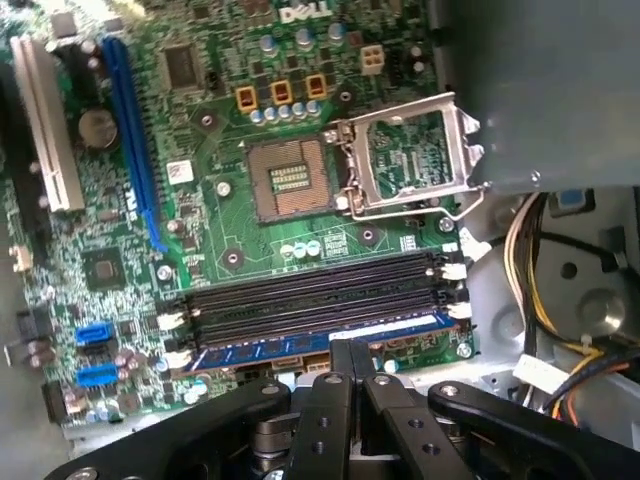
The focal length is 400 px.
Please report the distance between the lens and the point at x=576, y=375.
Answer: Roughly 18.5 cm.
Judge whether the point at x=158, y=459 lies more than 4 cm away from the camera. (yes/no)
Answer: Yes.
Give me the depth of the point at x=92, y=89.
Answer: Roughly 20.6 cm.
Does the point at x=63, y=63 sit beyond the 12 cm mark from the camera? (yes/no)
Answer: Yes.
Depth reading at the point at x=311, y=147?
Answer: Roughly 21.1 cm.
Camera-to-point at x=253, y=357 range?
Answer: Roughly 19.5 cm.
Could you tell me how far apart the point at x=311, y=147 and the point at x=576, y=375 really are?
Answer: Roughly 17.2 cm.
